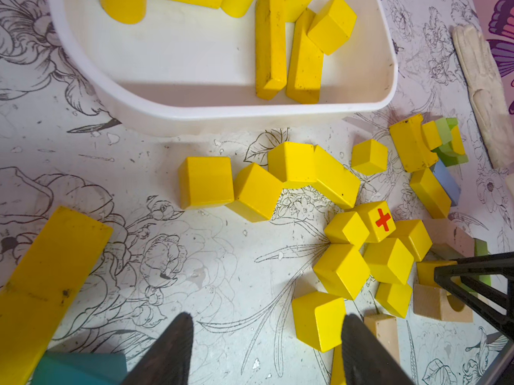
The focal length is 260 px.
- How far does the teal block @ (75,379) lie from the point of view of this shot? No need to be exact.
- 127 mm
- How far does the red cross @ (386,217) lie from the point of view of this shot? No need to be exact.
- 241 mm
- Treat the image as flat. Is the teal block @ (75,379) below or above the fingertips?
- Below
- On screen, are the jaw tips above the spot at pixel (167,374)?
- Yes
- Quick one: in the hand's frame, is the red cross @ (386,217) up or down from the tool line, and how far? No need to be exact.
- Down: 49 mm
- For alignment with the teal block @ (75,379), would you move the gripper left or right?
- Left
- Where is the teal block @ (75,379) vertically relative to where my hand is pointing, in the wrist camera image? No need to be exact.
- Down: 51 mm
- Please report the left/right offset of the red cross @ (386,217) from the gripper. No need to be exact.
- Right: 109 mm
